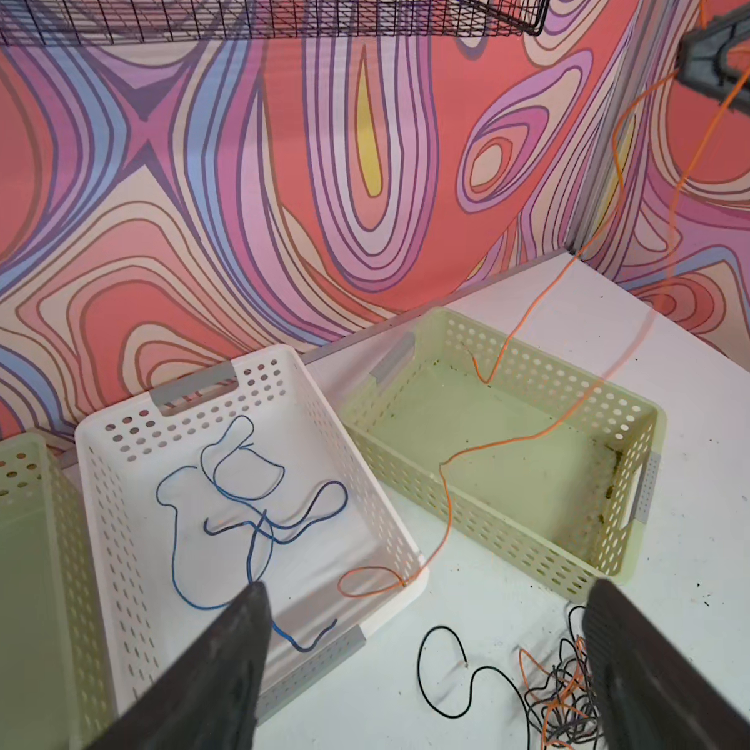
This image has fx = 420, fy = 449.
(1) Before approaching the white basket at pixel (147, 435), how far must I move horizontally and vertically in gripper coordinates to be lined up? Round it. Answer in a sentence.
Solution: The alignment correction needed for the white basket at pixel (147, 435) in the gripper frame is 11 inches to the left and 7 inches down.
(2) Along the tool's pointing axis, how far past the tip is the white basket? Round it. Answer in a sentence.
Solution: The forward distance from the fingertips along the approach axis to the white basket is 12 inches.
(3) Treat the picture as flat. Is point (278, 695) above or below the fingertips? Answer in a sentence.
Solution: Point (278, 695) appears below the fingertips in the picture.
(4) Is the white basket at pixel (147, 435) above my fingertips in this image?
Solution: Yes.
